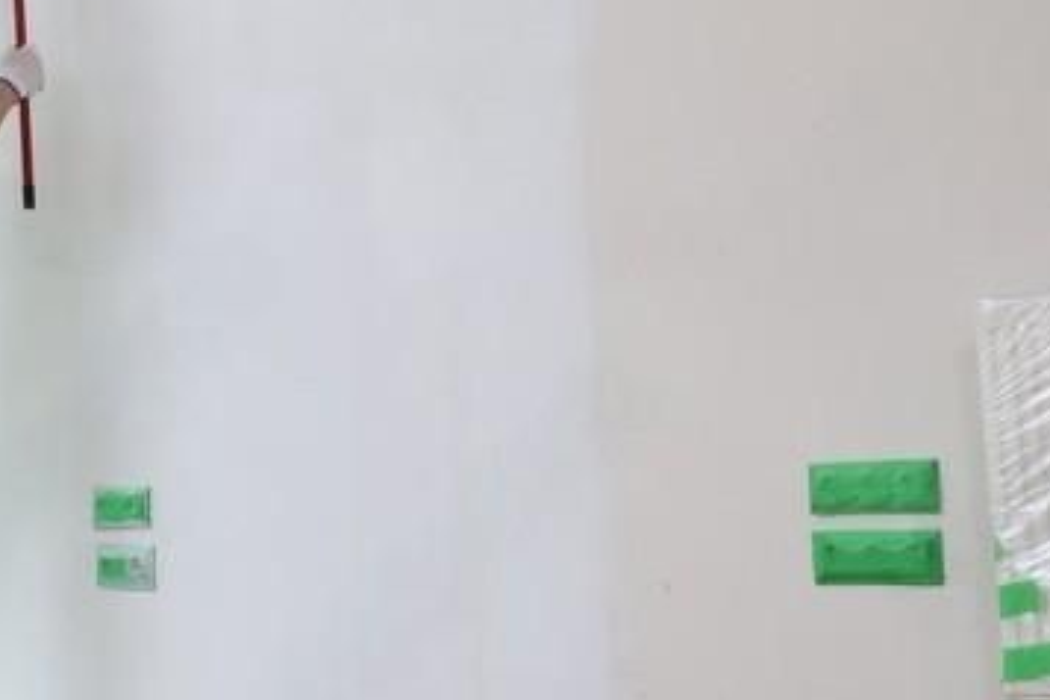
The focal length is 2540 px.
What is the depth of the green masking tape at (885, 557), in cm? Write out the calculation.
Edge pixels: (811, 556), (944, 556)
Real size ≈ 19.0 cm
Size in pixels = 944 − 811 = 133 px
Distance from the camera = focal length × real size ÷ size in pixels = 2540 × 19.0 ÷ 133 = 362.9 cm
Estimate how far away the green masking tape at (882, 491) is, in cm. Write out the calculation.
Edge pixels: (806, 488), (942, 487)
Real size ≈ 19.5 cm
Size in pixels = √((942 − 806)² + (488 − 487)²) = 136 px
Distance from the camera = focal length × real size ÷ size in pixels = 2540 × 19.5 ÷ 136 = 364.2 cm
